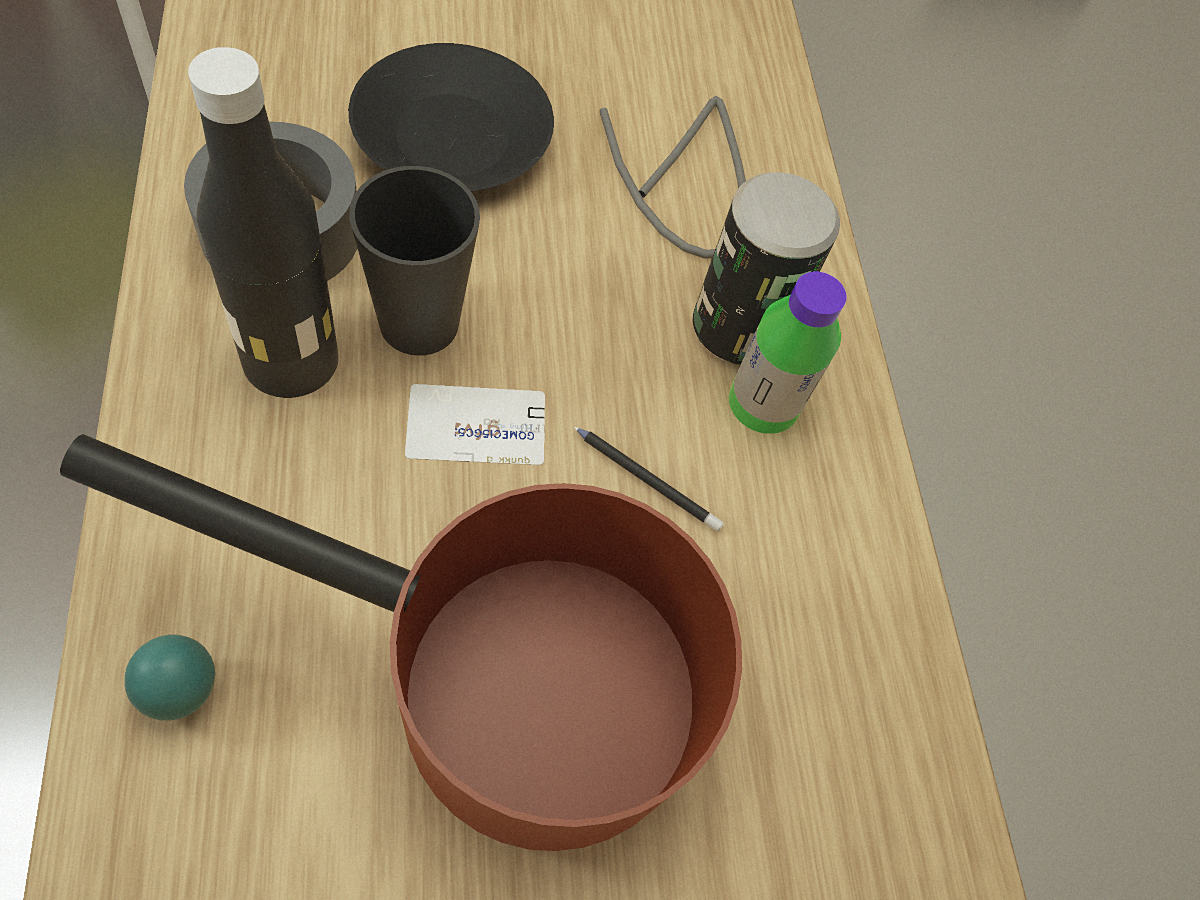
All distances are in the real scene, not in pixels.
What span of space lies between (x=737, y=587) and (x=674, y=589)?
67mm

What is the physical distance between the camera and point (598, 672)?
1.927 ft

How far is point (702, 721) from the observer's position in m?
0.550

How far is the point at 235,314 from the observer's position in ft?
1.906

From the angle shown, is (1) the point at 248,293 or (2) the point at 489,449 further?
(2) the point at 489,449

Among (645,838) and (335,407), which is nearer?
(645,838)

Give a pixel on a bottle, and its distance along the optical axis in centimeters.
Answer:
(261, 234), 52.3 centimeters

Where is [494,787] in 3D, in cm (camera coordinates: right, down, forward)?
(-5.6, 17.9, 55.0)

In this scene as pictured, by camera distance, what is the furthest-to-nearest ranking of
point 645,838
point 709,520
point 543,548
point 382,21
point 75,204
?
1. point 75,204
2. point 382,21
3. point 709,520
4. point 543,548
5. point 645,838

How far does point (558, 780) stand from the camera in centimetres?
55.6

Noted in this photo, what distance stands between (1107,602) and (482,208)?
3.468 ft

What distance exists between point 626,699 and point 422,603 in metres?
0.128

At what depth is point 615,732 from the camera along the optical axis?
57.2 cm

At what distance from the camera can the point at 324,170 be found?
0.693 metres

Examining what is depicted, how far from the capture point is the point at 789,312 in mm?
601

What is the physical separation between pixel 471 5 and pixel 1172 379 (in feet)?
4.085

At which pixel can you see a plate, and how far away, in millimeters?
(452, 113), 778 millimeters

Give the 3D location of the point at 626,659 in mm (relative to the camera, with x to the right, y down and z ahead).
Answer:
(15, 120, 593)

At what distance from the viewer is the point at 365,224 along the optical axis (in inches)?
24.26
